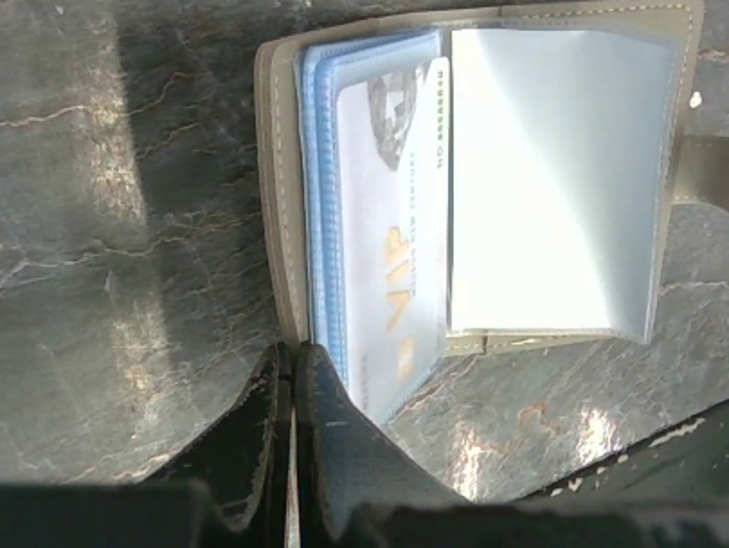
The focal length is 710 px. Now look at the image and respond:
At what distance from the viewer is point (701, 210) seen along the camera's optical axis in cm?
29.9

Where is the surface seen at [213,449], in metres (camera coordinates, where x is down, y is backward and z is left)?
(0.023, -0.091, 0.020)

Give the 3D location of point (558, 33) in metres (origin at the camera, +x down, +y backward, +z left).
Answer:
(-0.060, -0.179, -0.048)

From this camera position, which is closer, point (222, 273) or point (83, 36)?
point (83, 36)

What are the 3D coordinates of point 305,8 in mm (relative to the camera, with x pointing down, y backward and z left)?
(-64, -168, 14)

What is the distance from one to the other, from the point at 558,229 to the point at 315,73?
3.75 inches

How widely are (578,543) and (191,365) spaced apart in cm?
15.4

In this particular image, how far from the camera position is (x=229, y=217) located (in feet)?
0.564

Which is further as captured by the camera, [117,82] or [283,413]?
[117,82]

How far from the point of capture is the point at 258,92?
0.460 ft

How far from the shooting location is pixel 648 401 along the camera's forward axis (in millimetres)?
322

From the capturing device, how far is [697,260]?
31.1 centimetres

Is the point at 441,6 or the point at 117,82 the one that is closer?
the point at 117,82

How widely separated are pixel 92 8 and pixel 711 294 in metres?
0.288

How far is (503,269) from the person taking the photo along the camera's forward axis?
205 mm

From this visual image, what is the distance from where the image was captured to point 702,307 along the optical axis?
0.325 m

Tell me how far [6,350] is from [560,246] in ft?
0.477

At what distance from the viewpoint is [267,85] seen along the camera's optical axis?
0.134 metres

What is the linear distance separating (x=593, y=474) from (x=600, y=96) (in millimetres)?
189

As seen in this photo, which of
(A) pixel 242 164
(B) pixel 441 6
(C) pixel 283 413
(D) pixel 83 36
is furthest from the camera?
(B) pixel 441 6

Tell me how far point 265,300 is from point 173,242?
0.103 ft

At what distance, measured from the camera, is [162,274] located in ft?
0.544

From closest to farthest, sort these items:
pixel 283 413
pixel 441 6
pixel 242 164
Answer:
pixel 283 413 < pixel 242 164 < pixel 441 6
